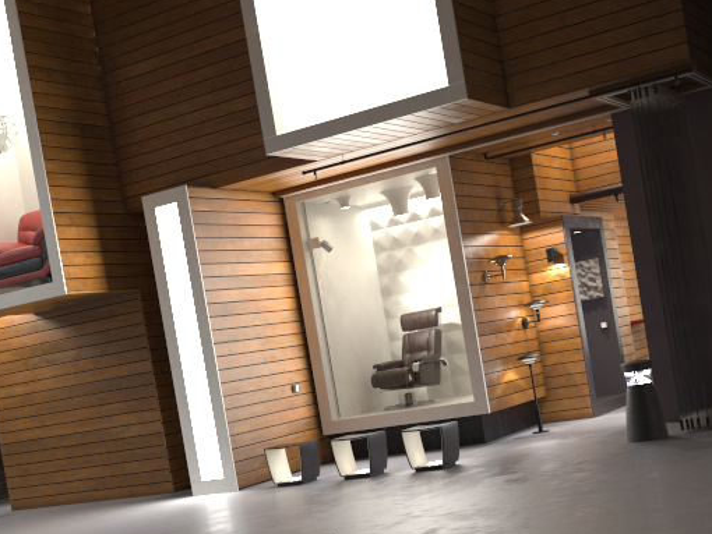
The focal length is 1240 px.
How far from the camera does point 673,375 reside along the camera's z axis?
1079 cm

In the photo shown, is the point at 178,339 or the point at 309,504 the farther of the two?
the point at 178,339

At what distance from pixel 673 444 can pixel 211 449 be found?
15.2ft

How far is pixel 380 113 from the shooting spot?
1080cm

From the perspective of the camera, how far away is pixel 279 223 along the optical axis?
542 inches

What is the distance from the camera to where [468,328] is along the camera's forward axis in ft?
42.1

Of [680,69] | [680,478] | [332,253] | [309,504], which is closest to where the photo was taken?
[680,478]

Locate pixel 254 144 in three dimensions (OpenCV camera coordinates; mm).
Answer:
(-1014, -1216, 12533)

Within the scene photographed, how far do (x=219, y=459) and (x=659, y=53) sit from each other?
557cm

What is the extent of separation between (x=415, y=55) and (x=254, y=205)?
2347mm

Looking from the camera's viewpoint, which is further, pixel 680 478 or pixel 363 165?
pixel 363 165

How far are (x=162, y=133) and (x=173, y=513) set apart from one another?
422 centimetres

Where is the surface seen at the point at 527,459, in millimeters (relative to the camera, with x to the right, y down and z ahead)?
(1483, 1665, 10660)

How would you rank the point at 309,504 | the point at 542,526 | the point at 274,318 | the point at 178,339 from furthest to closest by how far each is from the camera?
the point at 274,318
the point at 178,339
the point at 309,504
the point at 542,526

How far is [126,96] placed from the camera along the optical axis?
523 inches

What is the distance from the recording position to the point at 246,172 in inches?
496

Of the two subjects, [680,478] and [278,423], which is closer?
[680,478]

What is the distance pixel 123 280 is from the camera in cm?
1307

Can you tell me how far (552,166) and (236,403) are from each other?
4.98 meters

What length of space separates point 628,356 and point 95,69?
826cm

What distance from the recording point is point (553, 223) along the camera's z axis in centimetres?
1419

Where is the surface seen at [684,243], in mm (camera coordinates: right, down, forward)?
(2830, -193, 10878)

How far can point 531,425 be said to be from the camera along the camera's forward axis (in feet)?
46.3
